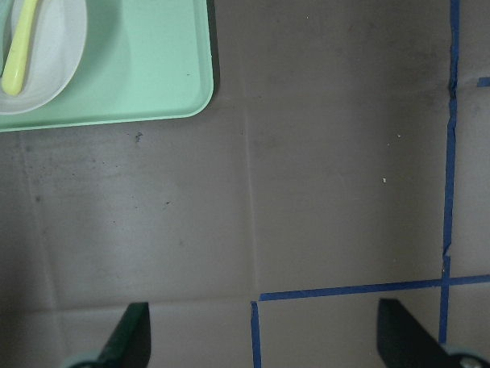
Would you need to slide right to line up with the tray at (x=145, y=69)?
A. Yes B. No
B

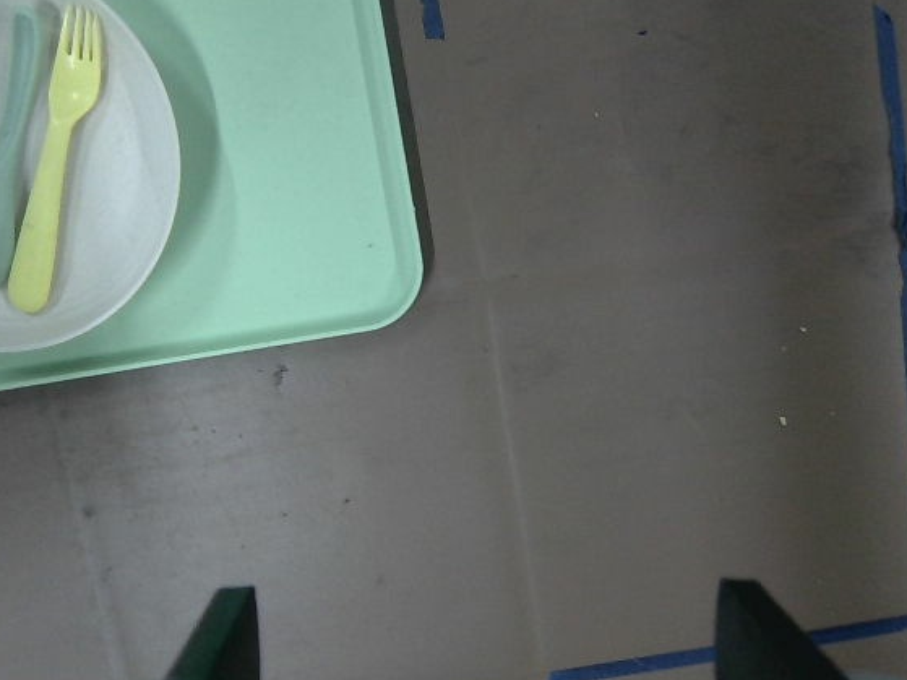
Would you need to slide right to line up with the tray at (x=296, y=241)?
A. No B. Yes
A

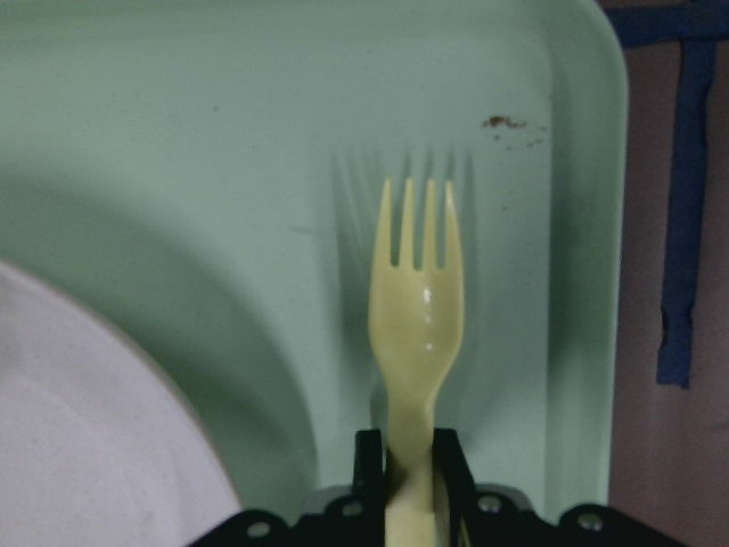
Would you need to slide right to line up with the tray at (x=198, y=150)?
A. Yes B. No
B

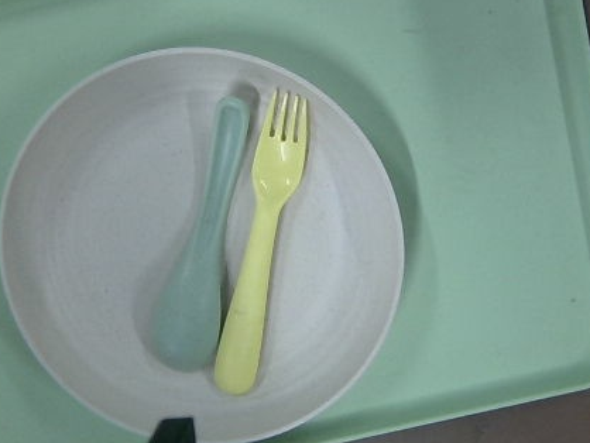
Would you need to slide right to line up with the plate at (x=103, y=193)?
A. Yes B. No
B

